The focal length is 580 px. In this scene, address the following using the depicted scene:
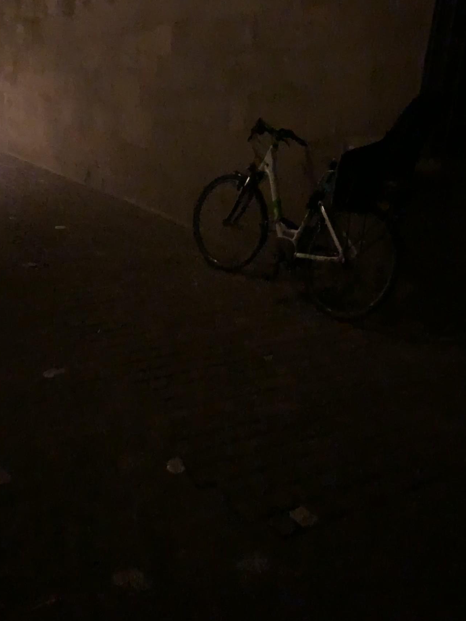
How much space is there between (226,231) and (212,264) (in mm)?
291

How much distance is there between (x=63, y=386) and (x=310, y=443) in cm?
117

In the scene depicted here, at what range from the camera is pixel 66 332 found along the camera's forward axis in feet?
10.6

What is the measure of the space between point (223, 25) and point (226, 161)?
108 cm

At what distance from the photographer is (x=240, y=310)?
3565 millimetres

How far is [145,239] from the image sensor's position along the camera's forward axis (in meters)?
4.95

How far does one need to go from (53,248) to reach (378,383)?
2.99m

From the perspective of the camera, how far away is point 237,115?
4.71m

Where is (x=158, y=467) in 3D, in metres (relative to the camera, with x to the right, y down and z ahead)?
(-0.27, 0.58, 2.14)

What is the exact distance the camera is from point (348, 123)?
3.81m

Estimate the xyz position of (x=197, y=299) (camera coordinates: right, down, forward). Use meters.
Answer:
(-0.23, -0.07, 3.71)

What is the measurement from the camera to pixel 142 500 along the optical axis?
197 centimetres

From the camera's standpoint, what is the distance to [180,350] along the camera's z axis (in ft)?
9.98

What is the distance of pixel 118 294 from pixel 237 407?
1552mm

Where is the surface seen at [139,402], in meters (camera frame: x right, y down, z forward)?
(-0.41, 0.41, 2.56)

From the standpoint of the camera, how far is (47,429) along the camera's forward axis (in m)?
2.34

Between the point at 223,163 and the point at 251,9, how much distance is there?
1200 mm

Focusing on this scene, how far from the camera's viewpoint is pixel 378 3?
3.48 metres
